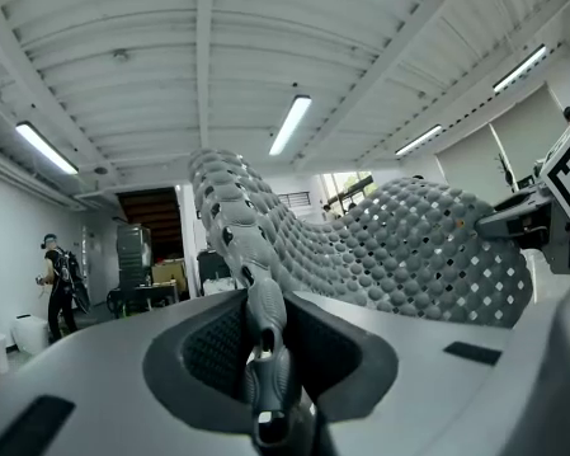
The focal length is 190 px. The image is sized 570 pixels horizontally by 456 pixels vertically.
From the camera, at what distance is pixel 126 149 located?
209.2 cm

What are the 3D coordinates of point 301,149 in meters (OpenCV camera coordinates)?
(0.334, -1.483, 3.442)

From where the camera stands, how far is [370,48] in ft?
4.517

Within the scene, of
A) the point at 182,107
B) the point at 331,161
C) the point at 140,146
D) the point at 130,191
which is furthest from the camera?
the point at 331,161

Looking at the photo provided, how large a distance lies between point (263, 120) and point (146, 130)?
1.575 metres

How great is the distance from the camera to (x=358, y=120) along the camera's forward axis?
2.737 metres

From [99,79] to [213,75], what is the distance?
3.687 ft

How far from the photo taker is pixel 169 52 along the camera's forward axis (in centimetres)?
101.4

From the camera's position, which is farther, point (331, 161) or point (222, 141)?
point (331, 161)

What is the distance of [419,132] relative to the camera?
322.1 cm

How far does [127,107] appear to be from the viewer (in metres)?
1.409

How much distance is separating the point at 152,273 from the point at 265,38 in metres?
3.529

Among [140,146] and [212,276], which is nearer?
[140,146]

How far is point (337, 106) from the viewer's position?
7.546 ft

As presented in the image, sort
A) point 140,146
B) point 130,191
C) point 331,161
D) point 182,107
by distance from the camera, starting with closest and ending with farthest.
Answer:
1. point 182,107
2. point 140,146
3. point 130,191
4. point 331,161

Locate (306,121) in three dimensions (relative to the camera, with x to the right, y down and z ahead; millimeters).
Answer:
(347, -1561, 2562)

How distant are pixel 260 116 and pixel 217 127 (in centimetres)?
61.3

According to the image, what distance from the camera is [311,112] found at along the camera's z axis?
2364 millimetres

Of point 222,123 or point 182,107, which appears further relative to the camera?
point 222,123

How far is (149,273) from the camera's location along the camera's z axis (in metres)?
2.877

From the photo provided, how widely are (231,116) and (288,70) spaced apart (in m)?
0.928

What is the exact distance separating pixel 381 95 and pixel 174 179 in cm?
356.4

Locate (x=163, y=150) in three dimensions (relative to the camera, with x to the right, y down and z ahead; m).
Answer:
(-1.855, -1.144, 2.420)
